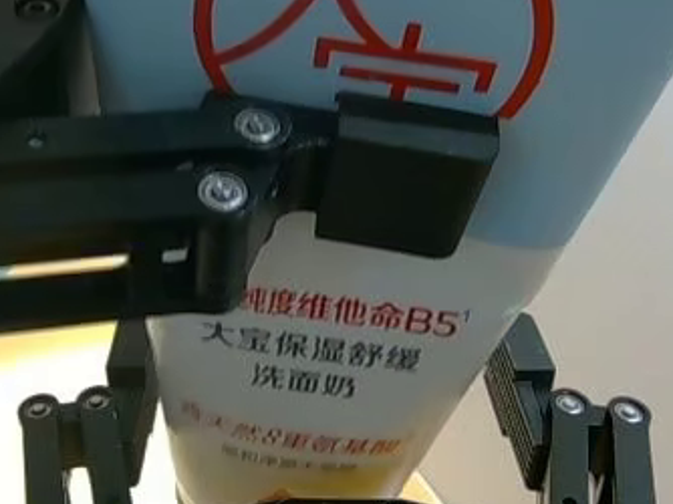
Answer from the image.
### Say whether the spot at (x=549, y=317) sits closer to the lens than the spot at (x=532, y=138) does.
(A) No
(B) Yes
A

### How far is the spot at (x=281, y=192) from me, looking through this camera?
(A) 9.2 centimeters
(B) 16.7 centimeters
(C) 2.8 centimeters
(D) 5.0 centimeters
A

### Let me know the depth of the spot at (x=549, y=375).
(A) 8.8 centimeters
(B) 16.1 centimeters
(C) 29.6 centimeters
(D) 4.8 centimeters
B

